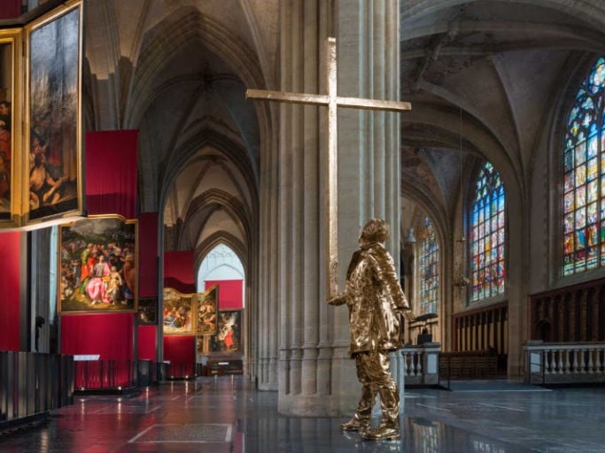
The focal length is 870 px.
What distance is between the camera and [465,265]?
38.5 meters

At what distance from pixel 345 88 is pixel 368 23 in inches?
41.9

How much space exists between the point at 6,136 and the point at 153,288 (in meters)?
17.7

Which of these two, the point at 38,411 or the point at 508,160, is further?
the point at 508,160

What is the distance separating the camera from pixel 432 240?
4593 centimetres

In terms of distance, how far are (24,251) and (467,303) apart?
2979 centimetres

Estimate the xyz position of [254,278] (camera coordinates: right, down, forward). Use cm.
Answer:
(-210, 228, 3834)

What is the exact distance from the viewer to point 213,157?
39.9 m

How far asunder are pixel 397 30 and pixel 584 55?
1592cm

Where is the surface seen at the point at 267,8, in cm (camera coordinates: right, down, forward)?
(-92, -568, 2268)

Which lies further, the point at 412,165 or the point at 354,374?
the point at 412,165

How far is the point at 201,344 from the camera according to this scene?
5798 centimetres

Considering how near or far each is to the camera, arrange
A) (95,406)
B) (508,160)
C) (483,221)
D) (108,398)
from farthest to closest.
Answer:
(483,221)
(508,160)
(108,398)
(95,406)

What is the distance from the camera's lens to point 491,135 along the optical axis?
31.4m

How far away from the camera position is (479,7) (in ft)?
76.5

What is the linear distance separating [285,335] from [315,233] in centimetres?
174

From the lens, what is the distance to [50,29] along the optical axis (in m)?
9.64

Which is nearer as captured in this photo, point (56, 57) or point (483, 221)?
point (56, 57)

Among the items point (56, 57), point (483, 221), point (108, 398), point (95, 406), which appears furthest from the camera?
point (483, 221)

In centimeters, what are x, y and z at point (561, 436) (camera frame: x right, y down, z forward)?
(232, 189, 780)

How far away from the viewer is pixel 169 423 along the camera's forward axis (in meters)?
10.2

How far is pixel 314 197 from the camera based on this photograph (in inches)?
502

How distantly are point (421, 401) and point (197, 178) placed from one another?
1164 inches
